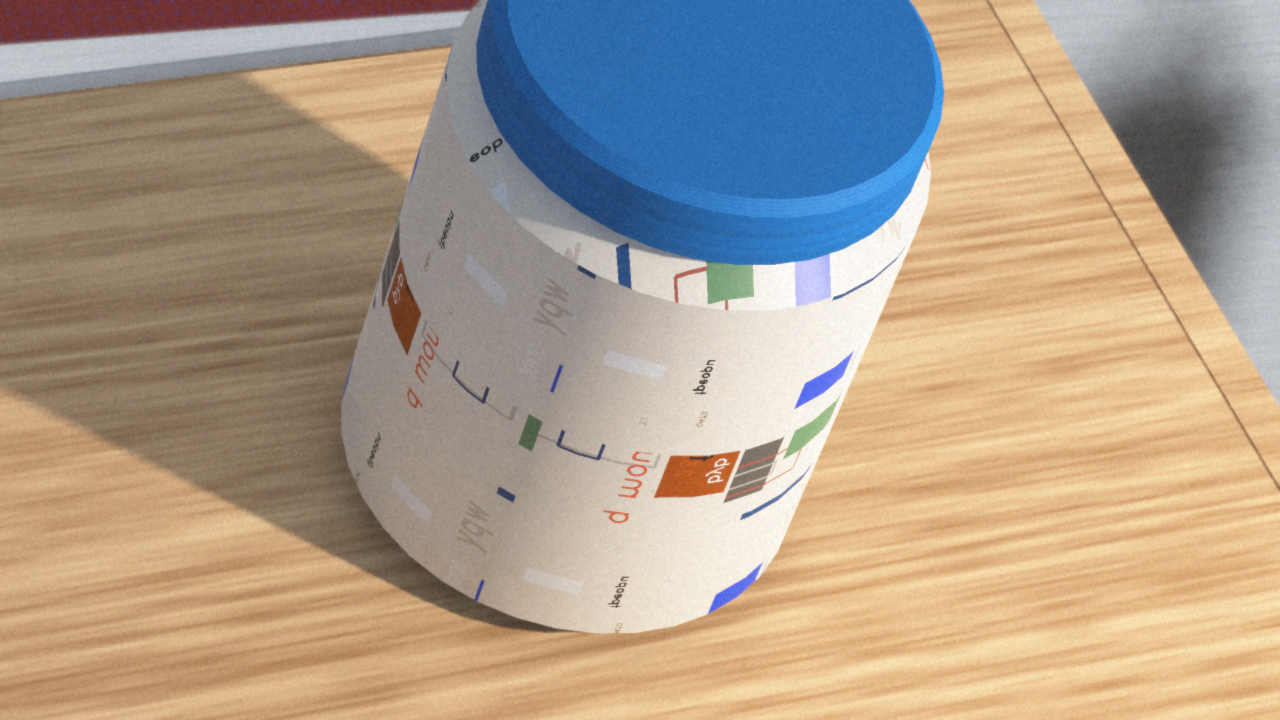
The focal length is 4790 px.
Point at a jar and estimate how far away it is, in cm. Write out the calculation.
Location: (635, 293)
Edge pixels: (400, 210), (861, 355)
Size in the image = sqrt((861 - 400)**2 + (355 - 210)**2) = 483 px
Actual size ~ 7.9 cm
Depth = focal length * actual size / size in the image = 4790 * 7.9 / 483 = 78.3 cm
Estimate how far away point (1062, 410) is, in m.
0.87
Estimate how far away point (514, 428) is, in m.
0.77
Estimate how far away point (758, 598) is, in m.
0.82
